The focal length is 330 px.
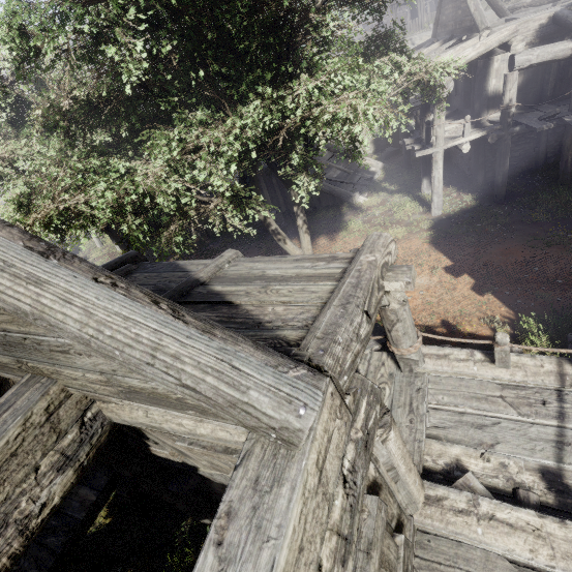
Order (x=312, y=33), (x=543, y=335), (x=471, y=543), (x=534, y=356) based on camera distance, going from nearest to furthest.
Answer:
(x=471, y=543), (x=534, y=356), (x=312, y=33), (x=543, y=335)

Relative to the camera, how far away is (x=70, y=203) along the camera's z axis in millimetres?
7371

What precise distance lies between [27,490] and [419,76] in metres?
11.6

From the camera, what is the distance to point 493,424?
4.45 meters

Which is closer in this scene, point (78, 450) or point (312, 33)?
point (78, 450)

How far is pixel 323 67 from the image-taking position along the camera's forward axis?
24.1 feet

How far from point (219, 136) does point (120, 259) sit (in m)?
3.00

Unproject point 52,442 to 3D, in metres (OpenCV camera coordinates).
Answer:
(-1.98, 1.32, 2.94)

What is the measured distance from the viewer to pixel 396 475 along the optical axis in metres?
2.97

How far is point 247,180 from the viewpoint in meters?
18.4

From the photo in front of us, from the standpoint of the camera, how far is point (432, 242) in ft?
40.4

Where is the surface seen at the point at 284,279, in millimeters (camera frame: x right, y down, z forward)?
(0, -75, 3784)

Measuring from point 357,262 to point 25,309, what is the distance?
2.55 metres

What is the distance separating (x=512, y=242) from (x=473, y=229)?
1.68 m

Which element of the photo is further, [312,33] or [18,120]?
[18,120]

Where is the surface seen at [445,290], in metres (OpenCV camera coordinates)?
(5.00, 0.12, 10.07)

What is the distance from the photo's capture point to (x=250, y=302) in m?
3.41

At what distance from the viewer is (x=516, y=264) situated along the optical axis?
32.3 ft

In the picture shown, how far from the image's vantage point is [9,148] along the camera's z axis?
34.4ft

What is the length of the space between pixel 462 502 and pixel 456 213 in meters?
12.1

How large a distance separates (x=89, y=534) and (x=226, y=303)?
7.74 m

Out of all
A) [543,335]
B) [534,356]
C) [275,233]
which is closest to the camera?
[534,356]

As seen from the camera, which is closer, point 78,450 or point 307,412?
point 307,412
